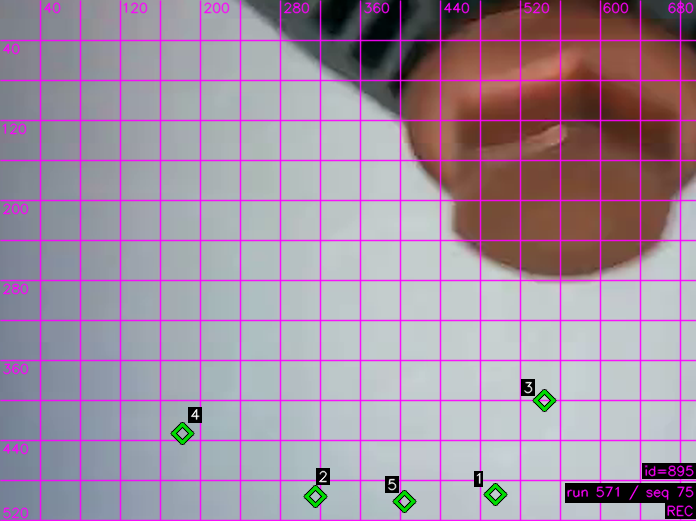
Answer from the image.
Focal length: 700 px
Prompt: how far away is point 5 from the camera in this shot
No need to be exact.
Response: Approximately 0.30 m.

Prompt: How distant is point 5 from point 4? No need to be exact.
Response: Approximately 0.10 m.

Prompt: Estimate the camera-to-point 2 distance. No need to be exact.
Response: Approximately 0.30 m.

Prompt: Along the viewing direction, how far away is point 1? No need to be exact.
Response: Approximately 0.29 m.

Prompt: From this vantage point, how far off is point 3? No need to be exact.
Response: Approximately 0.30 m.

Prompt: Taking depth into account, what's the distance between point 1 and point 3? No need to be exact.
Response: Approximately 0.05 m.

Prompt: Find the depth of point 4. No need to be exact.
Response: Approximately 0.32 m.

